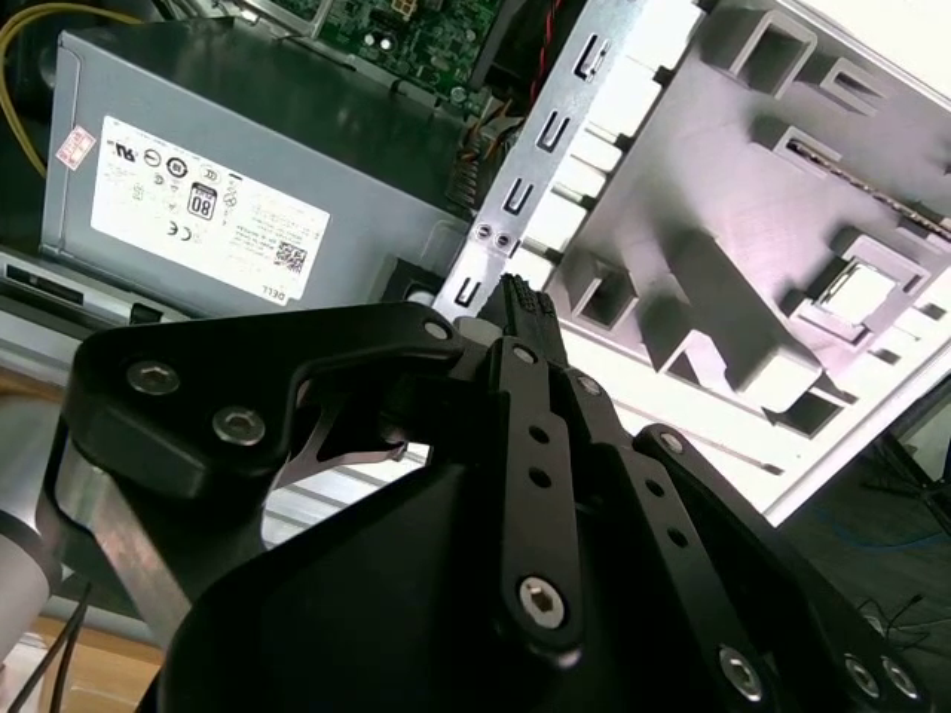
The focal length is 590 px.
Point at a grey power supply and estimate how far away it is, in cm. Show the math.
Position in the image: (235, 174)
Edge pixels: (51, 152), (446, 188)
Span in the image = sqrt((446 - 51)^2 + (188 - 152)^2) = 397 px
Real span: about 13.4 cm
Depth = focal length * real span / span in the image = 590 * 13.4 / 397 = 19.9 cm
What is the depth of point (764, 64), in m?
0.291
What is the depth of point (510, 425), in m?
0.094
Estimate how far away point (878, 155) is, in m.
0.330
